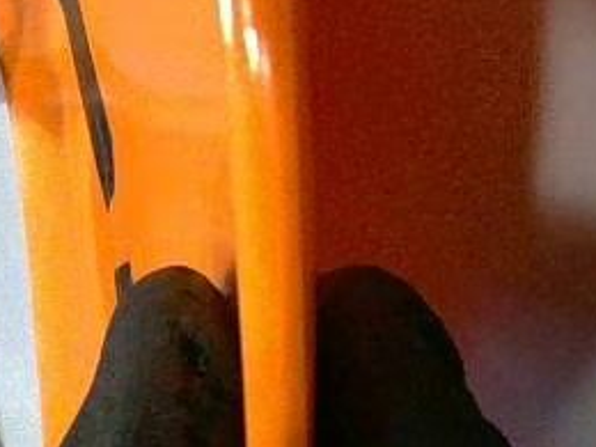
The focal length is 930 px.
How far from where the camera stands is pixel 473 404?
73mm

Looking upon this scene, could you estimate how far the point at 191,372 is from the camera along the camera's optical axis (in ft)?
0.231

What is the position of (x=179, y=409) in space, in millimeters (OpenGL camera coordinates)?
(-9, -13, -66)

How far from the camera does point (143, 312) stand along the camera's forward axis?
80mm

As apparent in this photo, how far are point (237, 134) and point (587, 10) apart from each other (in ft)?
0.154

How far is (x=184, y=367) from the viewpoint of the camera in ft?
0.232

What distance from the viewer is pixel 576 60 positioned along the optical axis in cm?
9.4

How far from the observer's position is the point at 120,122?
5.40 inches

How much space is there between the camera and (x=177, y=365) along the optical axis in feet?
0.233

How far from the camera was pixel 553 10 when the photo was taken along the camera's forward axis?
0.311 feet

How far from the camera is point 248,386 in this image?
0.064 metres

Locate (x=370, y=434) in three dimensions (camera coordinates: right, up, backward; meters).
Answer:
(0.005, -0.015, -0.066)

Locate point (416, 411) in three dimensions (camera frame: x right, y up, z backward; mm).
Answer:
(8, -13, -67)
